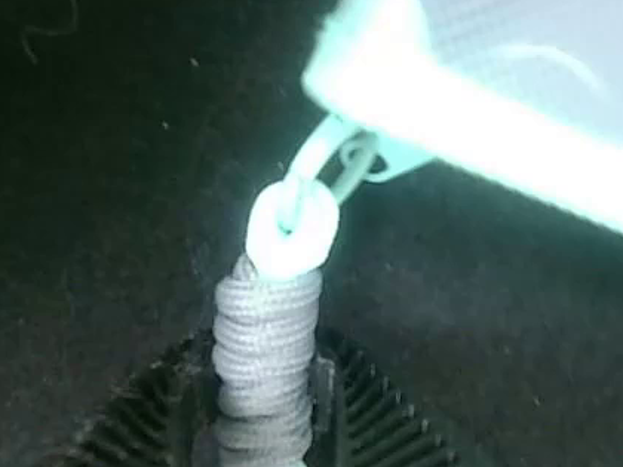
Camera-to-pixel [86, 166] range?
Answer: 0.117 metres.
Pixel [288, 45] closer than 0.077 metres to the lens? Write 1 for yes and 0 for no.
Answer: 0
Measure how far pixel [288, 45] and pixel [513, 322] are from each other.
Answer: 0.068 metres.
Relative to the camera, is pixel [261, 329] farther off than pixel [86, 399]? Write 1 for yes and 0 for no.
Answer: 0
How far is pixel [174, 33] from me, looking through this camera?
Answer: 0.110 metres.
